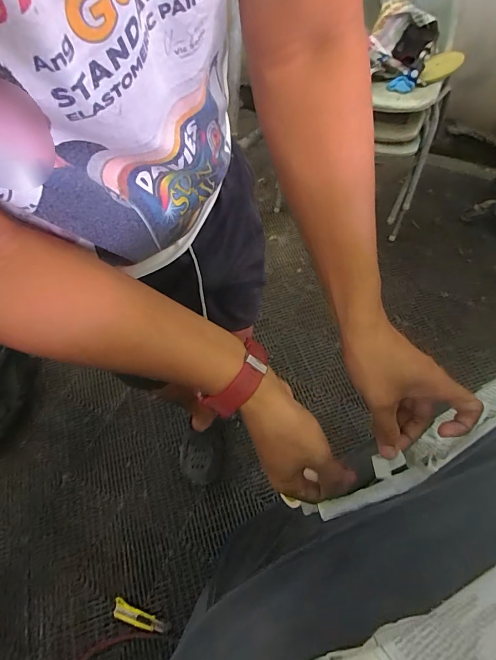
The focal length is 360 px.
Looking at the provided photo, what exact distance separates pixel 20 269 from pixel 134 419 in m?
1.079

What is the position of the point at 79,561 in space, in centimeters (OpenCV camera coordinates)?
(-47.6, 65.7, 102.6)

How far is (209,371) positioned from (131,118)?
0.193 metres

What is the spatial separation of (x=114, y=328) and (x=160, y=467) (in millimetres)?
1000

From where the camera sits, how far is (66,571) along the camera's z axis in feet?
3.330

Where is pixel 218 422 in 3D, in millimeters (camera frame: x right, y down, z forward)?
(-94, 297, 1166)

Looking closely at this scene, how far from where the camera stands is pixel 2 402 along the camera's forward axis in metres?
1.146

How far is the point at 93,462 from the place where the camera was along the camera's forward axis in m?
1.172

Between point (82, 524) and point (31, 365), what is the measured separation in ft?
1.781

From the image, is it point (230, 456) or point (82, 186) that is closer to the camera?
point (82, 186)

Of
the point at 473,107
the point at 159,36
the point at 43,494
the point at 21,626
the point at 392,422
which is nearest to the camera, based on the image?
the point at 159,36

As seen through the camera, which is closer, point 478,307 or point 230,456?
point 230,456

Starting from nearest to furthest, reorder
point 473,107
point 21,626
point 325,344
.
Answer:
point 21,626, point 325,344, point 473,107

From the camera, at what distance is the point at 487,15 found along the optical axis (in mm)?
1582

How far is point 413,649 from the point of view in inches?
5.88

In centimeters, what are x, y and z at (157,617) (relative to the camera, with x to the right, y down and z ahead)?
(-23.7, 75.2, 94.7)

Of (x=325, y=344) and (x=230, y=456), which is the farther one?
(x=325, y=344)

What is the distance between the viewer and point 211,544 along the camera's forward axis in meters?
1.013

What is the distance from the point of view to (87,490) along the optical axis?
112.7cm

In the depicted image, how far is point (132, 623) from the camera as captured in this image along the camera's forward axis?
93.5 cm

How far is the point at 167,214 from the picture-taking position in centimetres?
35.0

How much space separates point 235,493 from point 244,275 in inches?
28.33

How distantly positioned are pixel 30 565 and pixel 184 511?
17.63 inches
